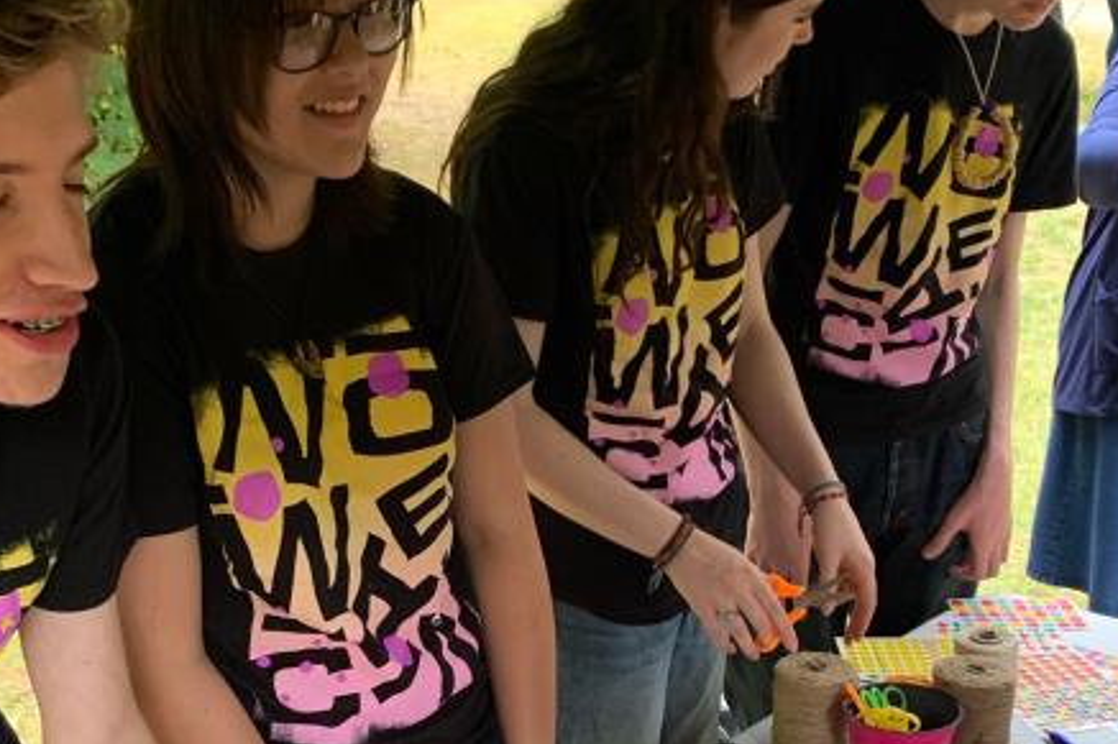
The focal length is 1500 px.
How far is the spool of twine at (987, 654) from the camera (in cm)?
165.3
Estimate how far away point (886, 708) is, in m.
1.56
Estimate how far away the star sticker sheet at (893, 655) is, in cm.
175.5
